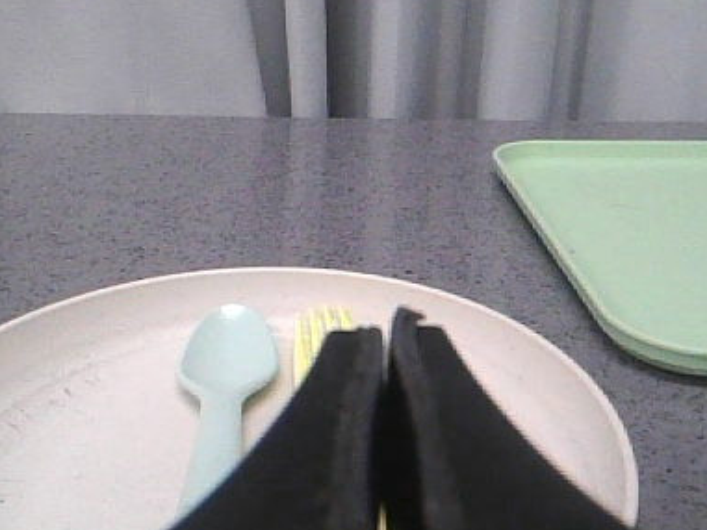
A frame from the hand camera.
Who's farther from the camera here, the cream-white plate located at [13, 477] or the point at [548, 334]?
The point at [548, 334].
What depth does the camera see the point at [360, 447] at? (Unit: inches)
3.5 inches.
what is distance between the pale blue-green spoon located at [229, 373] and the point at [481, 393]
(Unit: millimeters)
213 millimeters.
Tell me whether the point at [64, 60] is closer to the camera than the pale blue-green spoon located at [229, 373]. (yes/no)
No.
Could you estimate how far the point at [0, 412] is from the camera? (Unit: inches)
11.2 inches.
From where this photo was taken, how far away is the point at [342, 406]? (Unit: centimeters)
9.6 centimeters.
